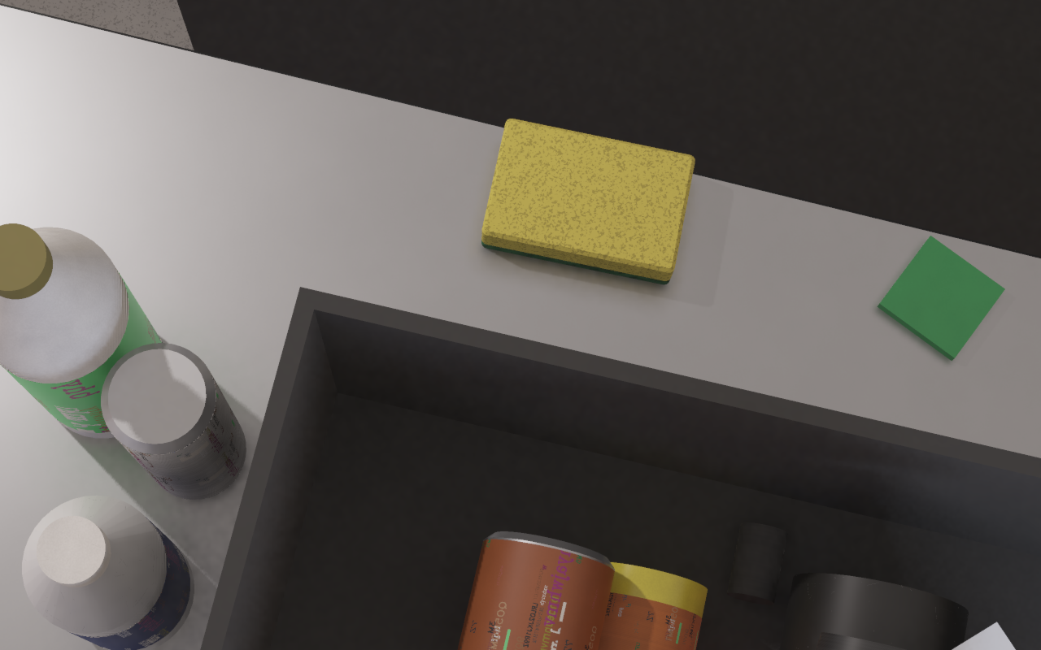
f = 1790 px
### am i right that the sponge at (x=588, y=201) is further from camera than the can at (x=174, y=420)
yes

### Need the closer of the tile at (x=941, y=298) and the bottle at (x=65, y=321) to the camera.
bottle

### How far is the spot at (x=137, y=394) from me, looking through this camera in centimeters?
83

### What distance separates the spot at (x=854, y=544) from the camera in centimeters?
95

